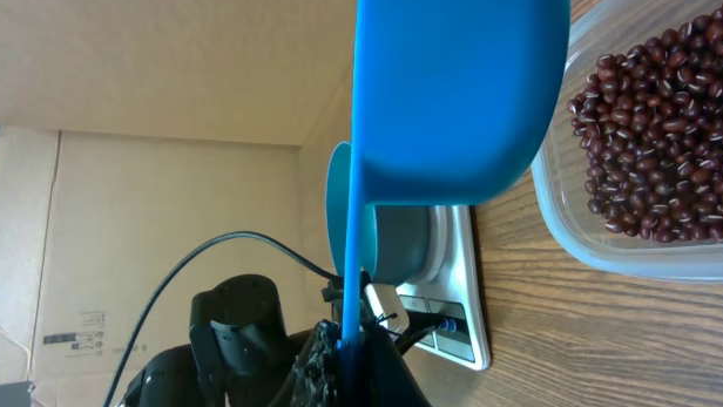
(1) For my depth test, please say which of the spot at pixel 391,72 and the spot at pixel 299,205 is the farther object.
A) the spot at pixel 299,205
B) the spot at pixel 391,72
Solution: A) the spot at pixel 299,205
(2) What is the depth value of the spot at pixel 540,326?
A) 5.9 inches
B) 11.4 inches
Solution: B) 11.4 inches
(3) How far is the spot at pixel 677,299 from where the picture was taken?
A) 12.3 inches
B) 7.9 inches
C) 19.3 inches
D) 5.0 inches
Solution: B) 7.9 inches
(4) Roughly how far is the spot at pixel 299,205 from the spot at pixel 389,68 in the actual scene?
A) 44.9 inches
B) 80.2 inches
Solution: A) 44.9 inches
